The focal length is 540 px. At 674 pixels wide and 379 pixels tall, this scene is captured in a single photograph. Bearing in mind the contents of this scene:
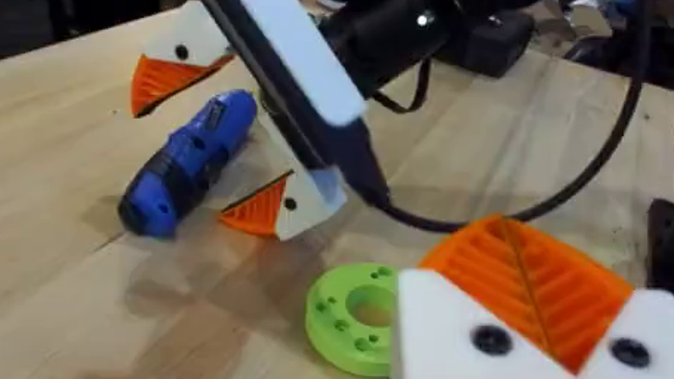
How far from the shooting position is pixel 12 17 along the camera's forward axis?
305.9cm

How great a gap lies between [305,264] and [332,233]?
0.04 meters

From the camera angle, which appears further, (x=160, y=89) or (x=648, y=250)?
(x=648, y=250)

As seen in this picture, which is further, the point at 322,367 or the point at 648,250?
the point at 648,250

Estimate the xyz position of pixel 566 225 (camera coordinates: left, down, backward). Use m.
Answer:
(-0.220, 0.035, -0.503)

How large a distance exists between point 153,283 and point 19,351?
8.7 cm

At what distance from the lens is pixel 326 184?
0.40m

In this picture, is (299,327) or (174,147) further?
(174,147)

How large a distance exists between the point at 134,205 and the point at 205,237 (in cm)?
5.8

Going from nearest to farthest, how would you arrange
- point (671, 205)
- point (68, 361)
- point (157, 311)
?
point (68, 361)
point (157, 311)
point (671, 205)

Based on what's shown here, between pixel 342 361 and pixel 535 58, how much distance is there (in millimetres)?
730

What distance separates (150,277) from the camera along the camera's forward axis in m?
0.39

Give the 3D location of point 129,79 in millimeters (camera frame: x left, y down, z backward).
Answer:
(235, -125, -635)

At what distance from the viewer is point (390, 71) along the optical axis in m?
0.36

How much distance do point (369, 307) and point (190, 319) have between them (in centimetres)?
12.1

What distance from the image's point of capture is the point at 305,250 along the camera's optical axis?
1.413 feet

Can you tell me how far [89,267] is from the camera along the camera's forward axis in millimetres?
390

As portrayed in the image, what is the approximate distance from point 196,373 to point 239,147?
0.865ft

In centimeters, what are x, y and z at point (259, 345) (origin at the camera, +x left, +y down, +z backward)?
(4.9, 10.1, -34.9)

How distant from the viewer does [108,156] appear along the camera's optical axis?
505mm

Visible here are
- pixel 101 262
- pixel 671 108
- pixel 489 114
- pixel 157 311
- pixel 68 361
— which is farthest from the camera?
pixel 671 108

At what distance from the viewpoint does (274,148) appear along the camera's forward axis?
0.55 metres

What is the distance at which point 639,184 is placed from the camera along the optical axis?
1.941ft
